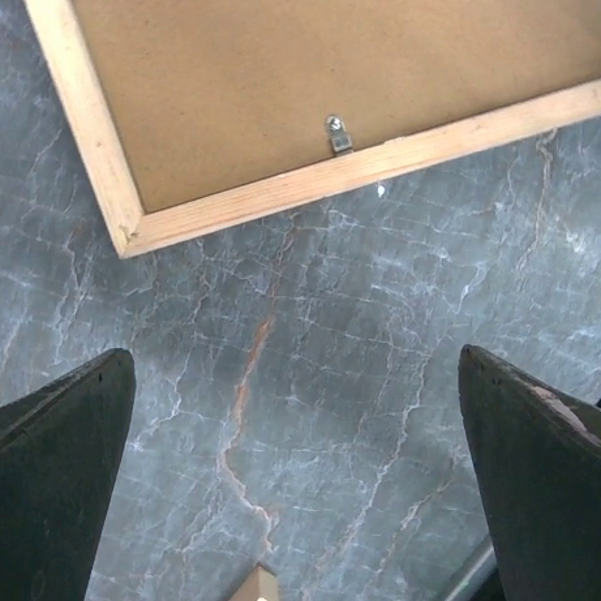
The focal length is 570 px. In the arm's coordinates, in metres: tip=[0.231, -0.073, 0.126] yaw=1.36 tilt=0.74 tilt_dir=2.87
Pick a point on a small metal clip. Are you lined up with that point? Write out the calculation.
Small metal clip: pixel (335, 128)
Going straight down, the gripper lands at: (281, 292)
Offset right in the image ≈ 0.024 m
Offset up in the image ≈ 0.074 m
Image right, in the arm's axes = (cos(yaw), sin(yaw)) = (cos(1.36), sin(1.36)) = (0.209, 0.978)
Image up, in the arm's axes = (-sin(yaw), cos(yaw)) = (-0.978, 0.209)
Move = offset right × image right + offset up × image up = 0.024 × (0.209, 0.978) + 0.074 × (-0.978, 0.209) = (-0.067, 0.039) m
Target = tip + move = (0.231, -0.073) + (-0.067, 0.039) = (0.164, -0.034) m
Length of the move = √((-0.067)² + 0.039²) = 0.078 m
Lined up (within 0.02 m)? 0.078 ≥ 0.02, so no
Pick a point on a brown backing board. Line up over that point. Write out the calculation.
Brown backing board: pixel (248, 54)
Going straight down, the gripper lands at: (281, 292)
Offset right in the image ≈ -0.014 m
Offset up in the image ≈ 0.104 m
Image right, in the arm's axes = (cos(yaw), sin(yaw)) = (cos(1.36), sin(1.36)) = (0.209, 0.978)
Image up, in the arm's axes = (-sin(yaw), cos(yaw)) = (-0.978, 0.209)
Move = offset right × image right + offset up × image up = -0.014 × (0.209, 0.978) + 0.104 × (-0.978, 0.209) = (-0.105, 0.008) m
Target = tip + move = (0.231, -0.073) + (-0.105, 0.008) = (0.126, -0.065) m
Length of the move = √((-0.105)² + 0.008²) = 0.105 m
Lined up before the move (within 0.02 m)? 0.105 ≥ 0.02, so no
